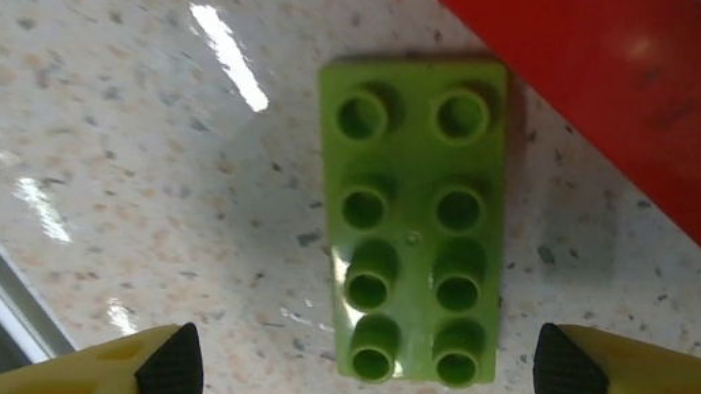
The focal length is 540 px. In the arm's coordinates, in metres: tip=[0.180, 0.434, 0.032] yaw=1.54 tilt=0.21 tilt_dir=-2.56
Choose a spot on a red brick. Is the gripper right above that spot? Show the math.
Red brick: pixel (603, 38)
Where the gripper would land: (372, 325)
Error right in the image ≈ 0.029 m
Error up in the image ≈ 0.054 m
Image right, in the arm's axes = (cos(yaw), sin(yaw)) = (cos(1.54), sin(1.54)) = (0.031, 1.000)
Image up, in the arm's axes = (-sin(yaw), cos(yaw)) = (-1.000, 0.031)
Move = error right × image right + error up × image up = 0.029 × (0.031, 1.000) + 0.054 × (-1.000, 0.031) = (-0.053, 0.031) m
Goal = tip + move = (0.180, 0.434) + (-0.053, 0.031) = (0.127, 0.465) m
Distance to move = √((-0.053)² + 0.031²) = 0.061 m
Lined up (within 0.02 m)? 0.061 ≥ 0.02, so no
